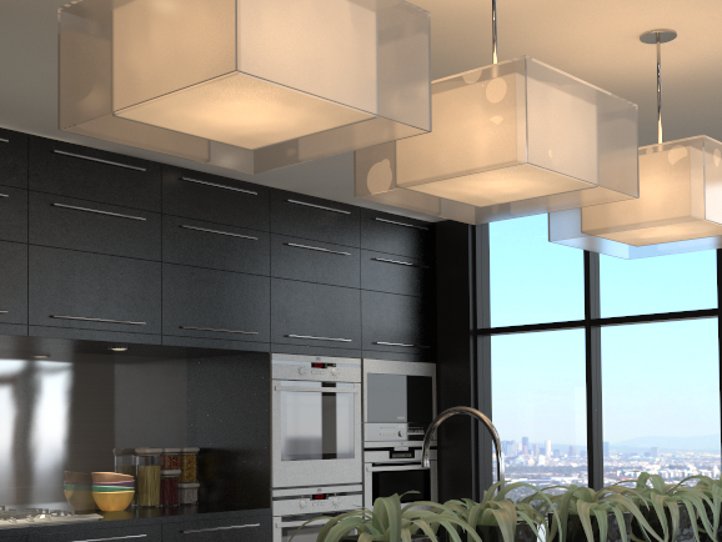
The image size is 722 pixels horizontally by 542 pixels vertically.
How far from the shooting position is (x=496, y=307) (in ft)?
22.0

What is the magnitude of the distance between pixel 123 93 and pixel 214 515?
3579 millimetres

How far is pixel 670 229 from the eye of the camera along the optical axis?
11.9ft

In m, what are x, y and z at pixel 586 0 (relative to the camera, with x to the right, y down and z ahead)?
(0.69, -0.82, 3.48)

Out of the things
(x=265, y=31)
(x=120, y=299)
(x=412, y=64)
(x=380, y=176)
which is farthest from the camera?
(x=120, y=299)

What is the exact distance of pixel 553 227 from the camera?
3656 mm

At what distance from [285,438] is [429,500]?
1281 mm

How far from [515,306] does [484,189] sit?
12.1ft

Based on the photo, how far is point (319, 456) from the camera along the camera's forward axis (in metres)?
5.97

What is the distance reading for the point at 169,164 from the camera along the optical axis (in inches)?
214

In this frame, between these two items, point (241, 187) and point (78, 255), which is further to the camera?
point (241, 187)

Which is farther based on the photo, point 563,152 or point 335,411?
point 335,411

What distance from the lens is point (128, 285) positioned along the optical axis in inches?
203

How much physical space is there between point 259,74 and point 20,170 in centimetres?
310

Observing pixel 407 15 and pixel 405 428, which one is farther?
pixel 405 428

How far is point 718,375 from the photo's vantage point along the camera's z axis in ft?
18.8

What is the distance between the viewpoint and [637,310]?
6.09 metres

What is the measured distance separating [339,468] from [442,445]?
3.02 feet

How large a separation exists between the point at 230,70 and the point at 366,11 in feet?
1.29

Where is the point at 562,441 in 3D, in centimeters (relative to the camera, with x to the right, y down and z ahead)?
(117, 98, 630)

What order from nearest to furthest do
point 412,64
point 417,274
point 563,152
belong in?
point 412,64 → point 563,152 → point 417,274

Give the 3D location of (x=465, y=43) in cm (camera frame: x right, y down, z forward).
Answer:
(35, -77, 384)

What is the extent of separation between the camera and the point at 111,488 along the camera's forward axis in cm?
552
